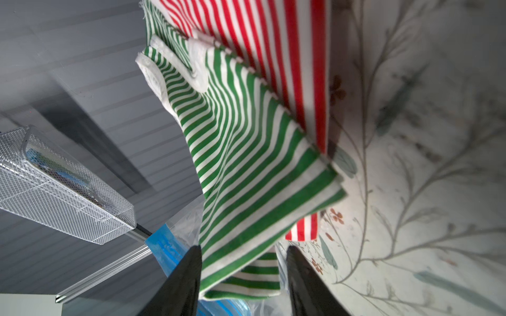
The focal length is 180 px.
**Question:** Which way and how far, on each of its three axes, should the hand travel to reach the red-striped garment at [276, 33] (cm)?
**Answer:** Right: 1.2 centimetres, up: 9.7 centimetres and forward: 2.4 centimetres

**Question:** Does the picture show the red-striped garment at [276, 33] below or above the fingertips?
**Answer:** Above

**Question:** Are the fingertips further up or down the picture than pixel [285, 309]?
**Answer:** Up

